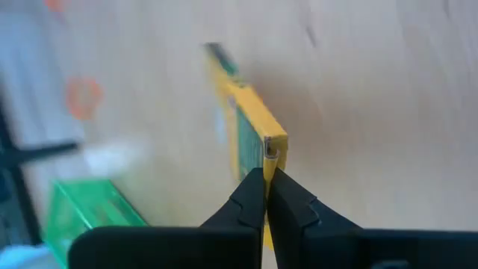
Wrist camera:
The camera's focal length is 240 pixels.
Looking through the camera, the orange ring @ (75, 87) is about thirty-one centimetres away.
